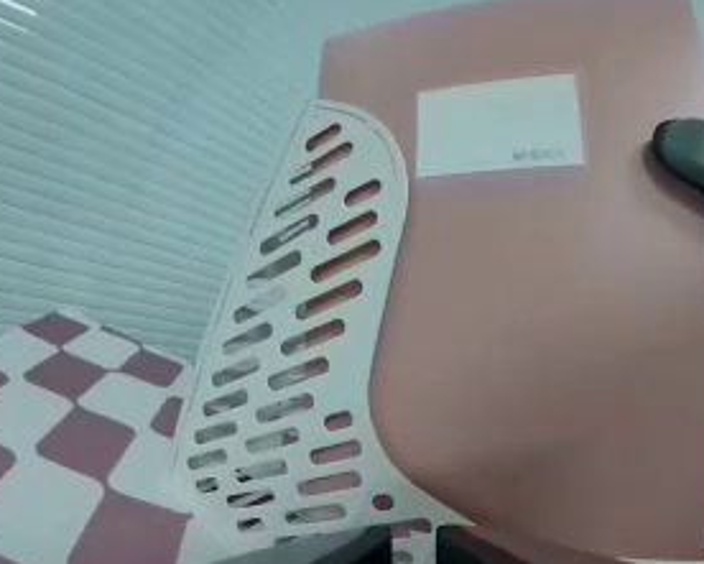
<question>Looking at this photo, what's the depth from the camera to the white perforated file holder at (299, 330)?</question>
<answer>The white perforated file holder at (299, 330) is at a depth of 23.1 cm.</answer>
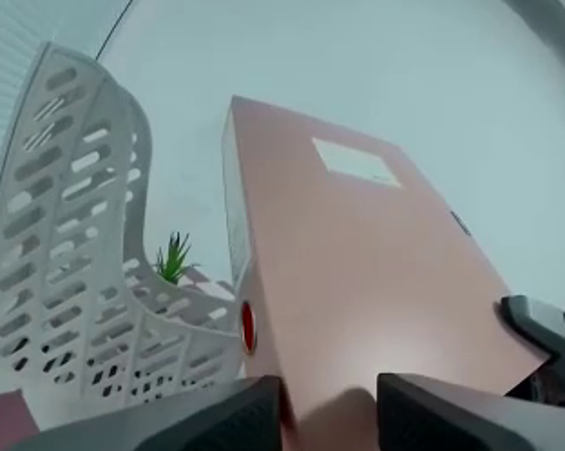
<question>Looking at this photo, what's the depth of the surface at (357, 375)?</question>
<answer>The surface at (357, 375) is at a depth of 9.9 cm.</answer>
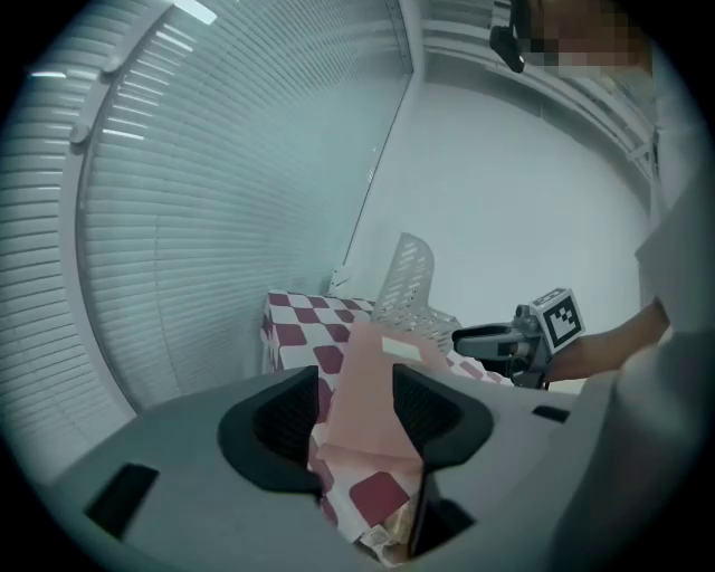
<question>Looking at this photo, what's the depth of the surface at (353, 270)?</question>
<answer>The surface at (353, 270) is at a depth of 108.3 cm.</answer>
